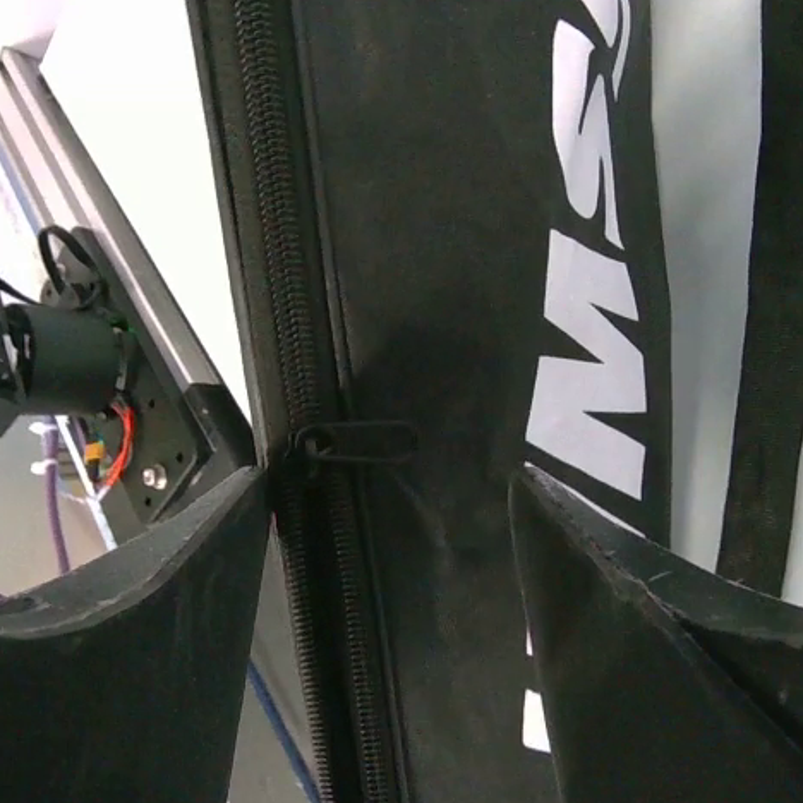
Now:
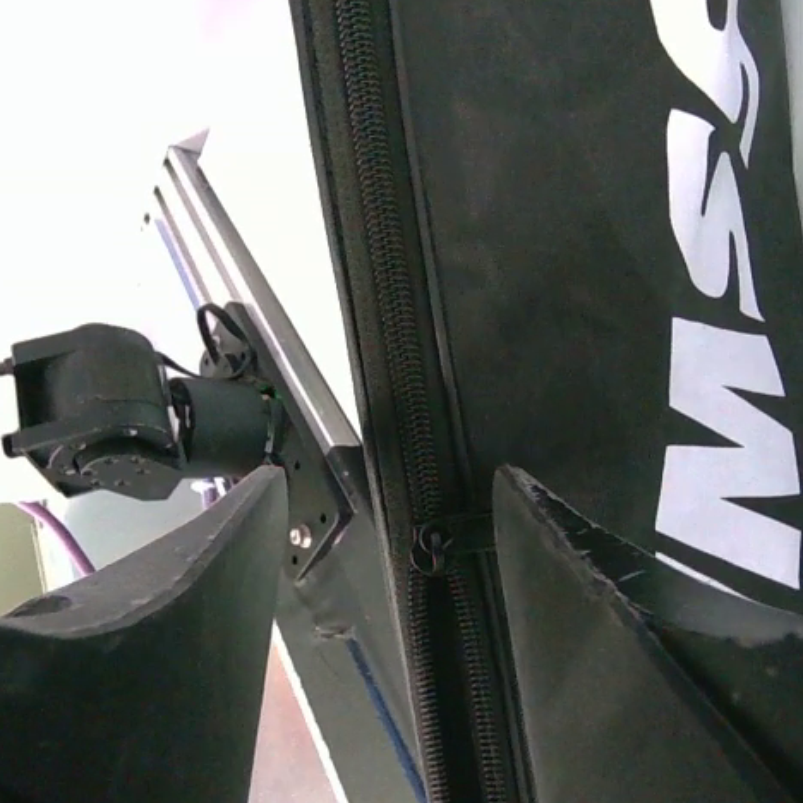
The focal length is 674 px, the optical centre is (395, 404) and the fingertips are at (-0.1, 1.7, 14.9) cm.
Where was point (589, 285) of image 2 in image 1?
[474, 189]
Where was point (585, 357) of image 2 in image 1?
[467, 260]
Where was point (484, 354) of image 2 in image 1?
[368, 255]
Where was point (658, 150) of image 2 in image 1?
[544, 55]
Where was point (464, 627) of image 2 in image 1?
[338, 541]
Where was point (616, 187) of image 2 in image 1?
[504, 91]
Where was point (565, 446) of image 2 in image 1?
[445, 351]
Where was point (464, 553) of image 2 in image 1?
[341, 462]
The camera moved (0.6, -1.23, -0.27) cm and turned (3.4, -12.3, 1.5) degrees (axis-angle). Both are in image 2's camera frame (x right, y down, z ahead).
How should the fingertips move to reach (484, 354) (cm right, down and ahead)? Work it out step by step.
In image 1: (368, 255)
Lens distortion: small
With the camera's turn undone = (368, 255) rotated by (-3.4, 12.3, -1.5) degrees = (510, 294)
Parallax in y = 294 - 354 = -60 px
Pixels from centre = 294 - 404 = -110 px
Depth = (focal length · move down - pixels from centre · move ahead) / parallax = (674 · (-1.23) - (-110) · (-0.27)) / (-60) = (-829.02 - 29.7) / (-60) = -858.72 / (-60) = 14.3 cm
Right of the camera = (x - centre x) · depth / focal length = (484 - 395) · 14.3 / 674 = 1.9 cm
Down from the camera = (y - centre y) · depth / focal length = (354 - 404) · 14.3 / 674 = -1.1 cm
Offset = (right, down, depth) - fingertips = (1.9, -1.1, 14.3) - (-0.1, 1.7, 14.9) = (2.0, -2.8, -0.6) cm
Between the fingers? no
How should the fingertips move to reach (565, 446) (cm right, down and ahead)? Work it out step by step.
In image 1: (445, 351)
Lens distortion: small
With the camera's turn undone = (445, 351) rotated by (-3.4, 12.3, -1.5) degrees = (594, 387)
Parallax in y = 387 - 446 = -59 px
Pixels from centre = 387 - 404 = -17 px
Depth = (focal length · move down - pixels from centre · move ahead) / parallax = (674 · (-1.23) - (-17) · (-0.27)) / (-59) = (-829.02 - 4.59) / (-59) = -833.61 / (-59) = 14.1 cm
Right of the camera = (x - centre x) · depth / focal length = (565 - 395) · 14.1 / 674 = 3.6 cm
Down from the camera = (y - centre y) · depth / focal length = (446 - 404) · 14.1 / 674 = 0.9 cm
Offset = (right, down, depth) - fingertips = (3.6, 0.9, 14.1) - (-0.1, 1.7, 14.9) = (3.7, -0.8, -0.8) cm
Between the fingers? maybe
